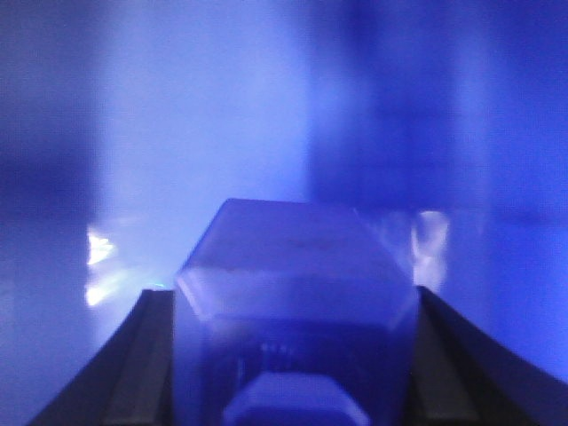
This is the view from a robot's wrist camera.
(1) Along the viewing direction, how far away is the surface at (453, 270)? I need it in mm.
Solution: 273 millimetres
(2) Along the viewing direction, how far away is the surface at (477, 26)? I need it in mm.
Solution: 283 millimetres
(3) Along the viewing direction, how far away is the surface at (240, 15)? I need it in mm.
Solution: 260 millimetres
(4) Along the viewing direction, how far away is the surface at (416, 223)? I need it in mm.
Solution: 279 millimetres
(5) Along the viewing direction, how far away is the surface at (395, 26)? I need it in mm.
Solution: 277 millimetres
